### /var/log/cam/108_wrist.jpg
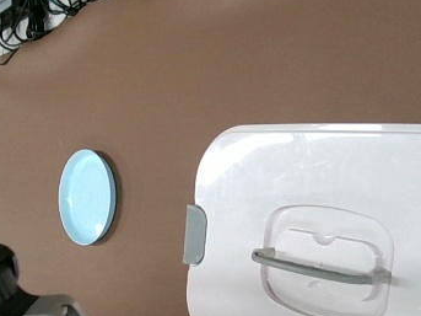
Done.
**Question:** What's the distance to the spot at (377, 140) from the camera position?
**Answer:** About 38.0 centimeters.

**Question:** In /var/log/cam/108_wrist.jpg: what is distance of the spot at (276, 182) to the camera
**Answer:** About 44.2 centimeters.

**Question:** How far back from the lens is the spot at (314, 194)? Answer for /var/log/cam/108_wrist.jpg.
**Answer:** About 41.5 centimeters.

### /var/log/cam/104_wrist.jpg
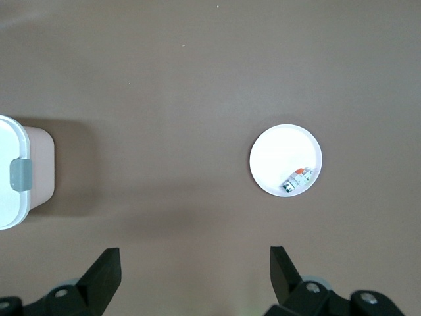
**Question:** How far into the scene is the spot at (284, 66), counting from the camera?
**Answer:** About 64.3 centimeters.

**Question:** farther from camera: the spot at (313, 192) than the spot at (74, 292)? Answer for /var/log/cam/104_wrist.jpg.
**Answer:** Yes.

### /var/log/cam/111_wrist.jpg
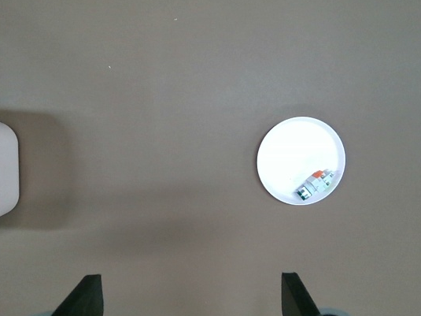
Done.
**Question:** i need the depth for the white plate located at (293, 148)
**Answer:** About 64.4 centimeters.

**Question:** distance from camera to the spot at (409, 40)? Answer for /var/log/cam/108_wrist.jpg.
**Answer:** About 52.6 centimeters.

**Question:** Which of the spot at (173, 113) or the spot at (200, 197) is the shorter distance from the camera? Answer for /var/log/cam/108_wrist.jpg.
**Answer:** The spot at (200, 197).

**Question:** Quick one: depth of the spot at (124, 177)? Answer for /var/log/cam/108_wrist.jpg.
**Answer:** About 85.8 centimeters.

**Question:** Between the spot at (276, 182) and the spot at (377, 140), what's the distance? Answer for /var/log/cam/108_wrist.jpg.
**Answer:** About 10.1 centimeters.

